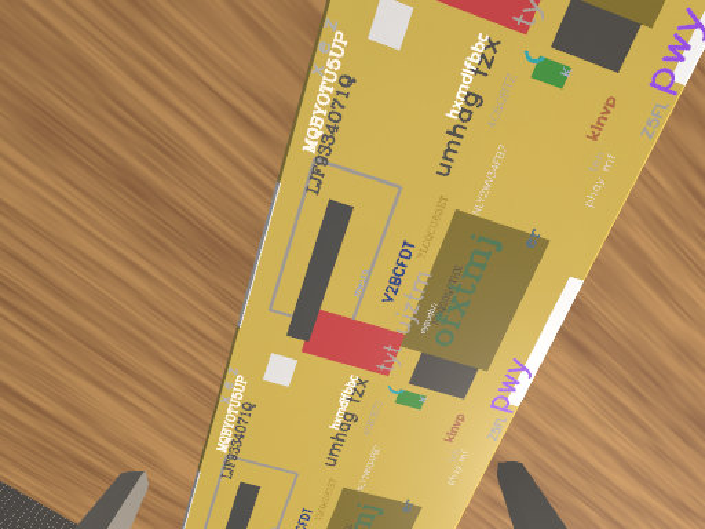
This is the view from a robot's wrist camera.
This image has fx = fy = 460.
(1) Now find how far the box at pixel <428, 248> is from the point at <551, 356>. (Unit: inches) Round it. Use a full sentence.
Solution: Measured point to point, the point at <551, 356> and the box at pixel <428, 248> are 6 in apart.
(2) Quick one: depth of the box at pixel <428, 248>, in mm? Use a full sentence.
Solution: The box at pixel <428, 248> appears at a camera distance of 107 mm.
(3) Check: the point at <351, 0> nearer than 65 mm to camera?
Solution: nope
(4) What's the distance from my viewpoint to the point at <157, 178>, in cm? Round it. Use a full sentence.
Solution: The camera is separated from the point at <157, 178> by 19 cm.
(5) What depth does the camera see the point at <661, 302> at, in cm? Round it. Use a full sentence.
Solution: Seen from the camera, the point at <661, 302> lies at a depth of 21 cm.
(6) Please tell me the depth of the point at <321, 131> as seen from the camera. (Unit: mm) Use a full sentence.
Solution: Along the camera's viewing axis, the point at <321, 131> is 98 mm out.
